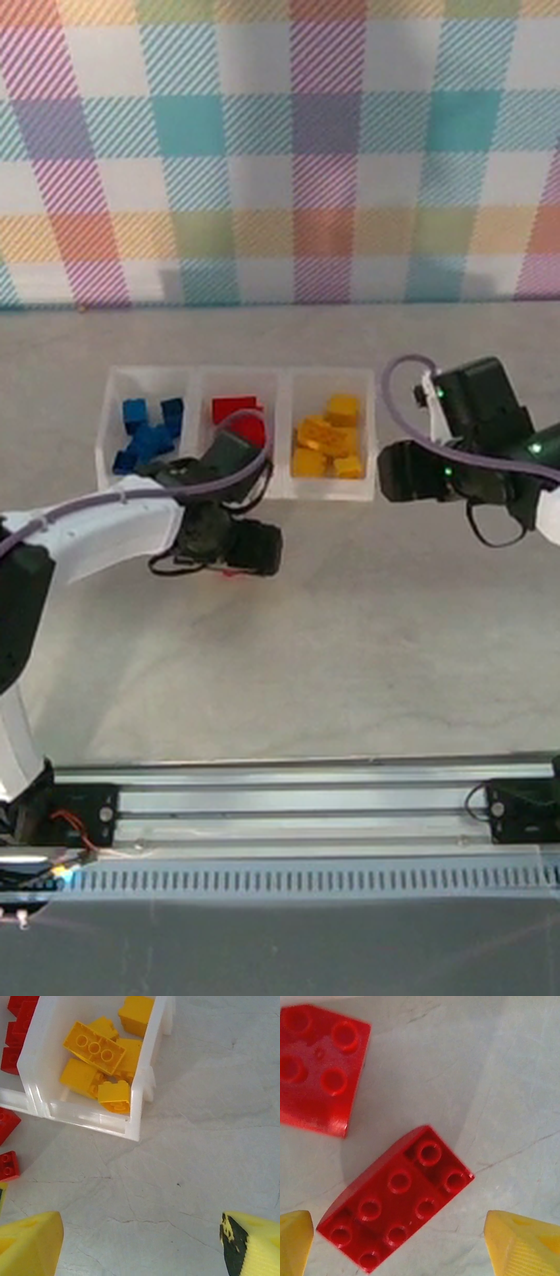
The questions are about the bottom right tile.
(1) The four-stud brick at 319,1068 - up or down from the gripper's centerline in the wrist image?
Solution: up
(2) Must the jaws be moved left so they line up with the four-stud brick at 319,1068? (yes/no)
Solution: yes
(3) After going 3cm forward, am I still short of the four-stud brick at 319,1068? (yes/no)
Solution: no
